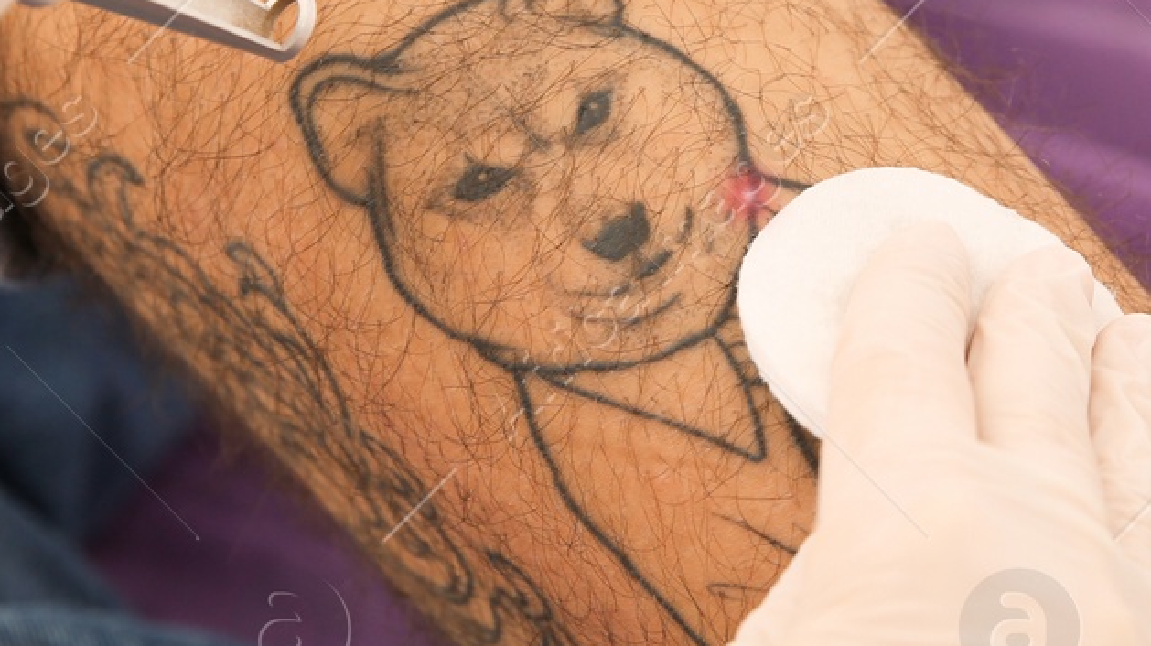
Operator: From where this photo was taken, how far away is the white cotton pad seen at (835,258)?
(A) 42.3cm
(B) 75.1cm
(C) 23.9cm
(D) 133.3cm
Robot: A
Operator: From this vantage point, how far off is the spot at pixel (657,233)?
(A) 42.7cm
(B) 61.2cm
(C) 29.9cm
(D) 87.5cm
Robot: A
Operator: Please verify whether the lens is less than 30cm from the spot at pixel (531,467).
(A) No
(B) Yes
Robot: A
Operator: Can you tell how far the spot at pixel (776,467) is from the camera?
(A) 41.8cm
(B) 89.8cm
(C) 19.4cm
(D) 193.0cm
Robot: A
